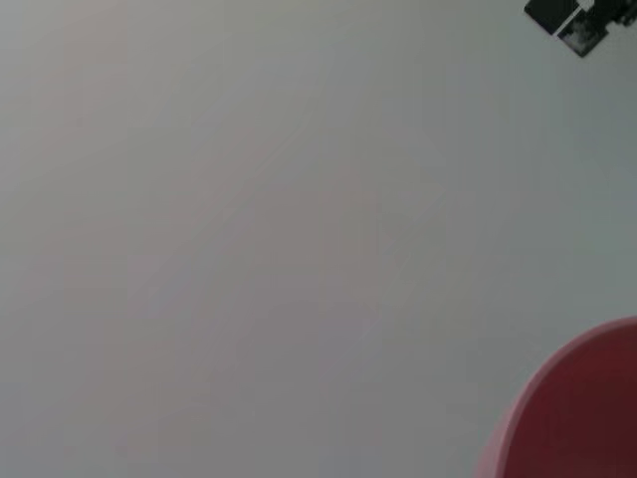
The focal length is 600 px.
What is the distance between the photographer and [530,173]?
578 mm

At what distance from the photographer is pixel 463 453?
435 mm

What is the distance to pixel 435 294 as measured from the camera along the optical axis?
0.503 m

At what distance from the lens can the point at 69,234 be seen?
49.9 centimetres

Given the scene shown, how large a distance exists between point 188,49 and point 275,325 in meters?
0.308

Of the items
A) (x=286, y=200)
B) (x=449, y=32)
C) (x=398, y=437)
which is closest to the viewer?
(x=398, y=437)

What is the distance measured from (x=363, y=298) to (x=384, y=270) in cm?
3.3

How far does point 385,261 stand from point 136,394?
0.224 meters

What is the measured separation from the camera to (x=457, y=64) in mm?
645

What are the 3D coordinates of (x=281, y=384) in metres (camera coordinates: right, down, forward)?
(-0.023, 0.107, 0.454)

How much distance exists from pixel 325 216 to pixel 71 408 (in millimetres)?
251

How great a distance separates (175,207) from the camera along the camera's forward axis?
0.523 metres

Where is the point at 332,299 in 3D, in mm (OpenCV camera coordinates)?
(17, 47, 494)

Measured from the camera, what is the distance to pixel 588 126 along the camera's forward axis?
615 mm

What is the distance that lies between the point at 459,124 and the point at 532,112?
0.081m

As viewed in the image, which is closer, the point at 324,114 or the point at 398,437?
the point at 398,437

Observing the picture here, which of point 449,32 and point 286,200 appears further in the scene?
point 449,32

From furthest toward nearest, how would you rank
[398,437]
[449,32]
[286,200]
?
[449,32] > [286,200] > [398,437]

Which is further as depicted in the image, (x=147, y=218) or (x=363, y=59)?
(x=363, y=59)

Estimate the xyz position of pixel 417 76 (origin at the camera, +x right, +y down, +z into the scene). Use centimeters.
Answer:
(10.9, -17.1, 63.0)

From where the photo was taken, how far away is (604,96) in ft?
2.095

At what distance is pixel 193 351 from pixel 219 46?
1.062ft

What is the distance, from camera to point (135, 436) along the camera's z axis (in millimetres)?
425
